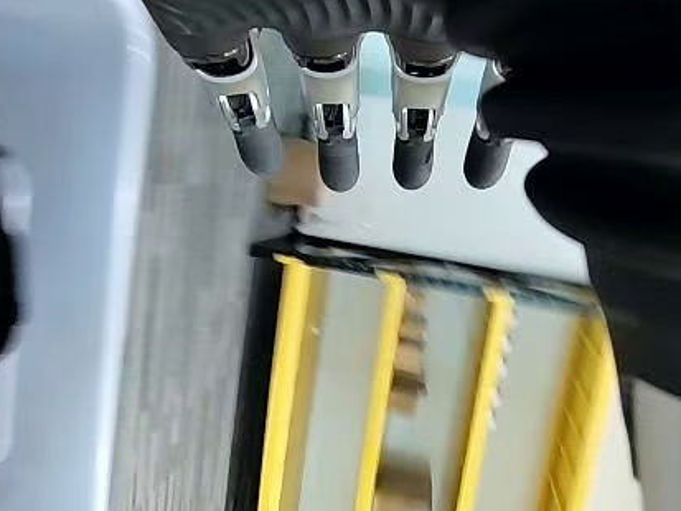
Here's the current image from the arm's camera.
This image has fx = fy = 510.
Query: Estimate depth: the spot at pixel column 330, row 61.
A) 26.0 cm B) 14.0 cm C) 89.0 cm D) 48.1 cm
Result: B)
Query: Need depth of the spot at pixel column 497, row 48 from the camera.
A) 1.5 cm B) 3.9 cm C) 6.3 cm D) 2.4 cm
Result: C)
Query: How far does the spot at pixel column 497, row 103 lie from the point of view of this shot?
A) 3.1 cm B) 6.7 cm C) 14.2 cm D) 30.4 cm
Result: B)
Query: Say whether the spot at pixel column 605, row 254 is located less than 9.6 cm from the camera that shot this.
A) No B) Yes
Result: B)
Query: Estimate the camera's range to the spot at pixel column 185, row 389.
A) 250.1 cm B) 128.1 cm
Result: B)
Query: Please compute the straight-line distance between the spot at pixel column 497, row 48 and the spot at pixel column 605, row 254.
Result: 2.8 cm
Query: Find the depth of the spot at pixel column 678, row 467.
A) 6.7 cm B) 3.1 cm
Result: A)
